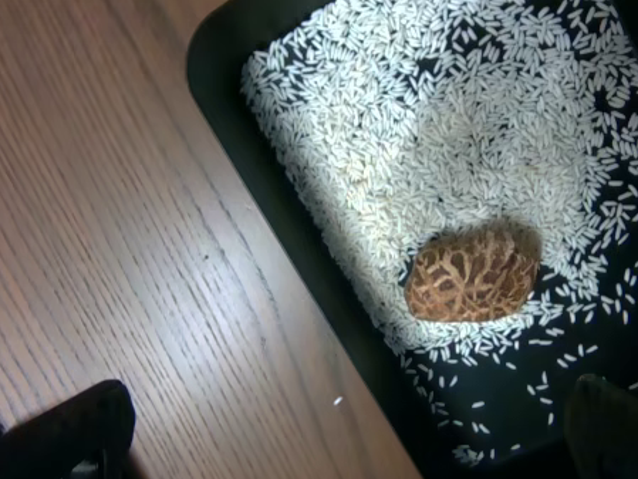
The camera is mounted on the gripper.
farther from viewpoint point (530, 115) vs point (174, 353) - point (174, 353)
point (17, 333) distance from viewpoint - 10.7 inches
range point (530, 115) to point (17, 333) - 11.7 inches
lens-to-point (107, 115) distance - 9.4 inches
